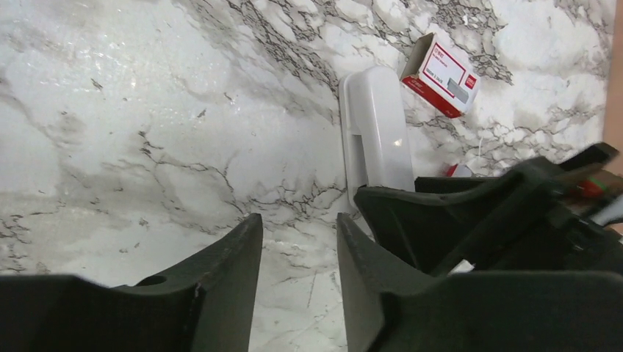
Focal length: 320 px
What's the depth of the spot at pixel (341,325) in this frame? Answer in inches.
10.9 in
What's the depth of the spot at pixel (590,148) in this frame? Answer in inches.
6.6 in
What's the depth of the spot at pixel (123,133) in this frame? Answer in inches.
7.0 in
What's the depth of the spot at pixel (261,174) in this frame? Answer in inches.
8.6 in
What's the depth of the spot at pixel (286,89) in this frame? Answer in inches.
8.5 in
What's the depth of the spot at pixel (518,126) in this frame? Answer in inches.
13.3 in
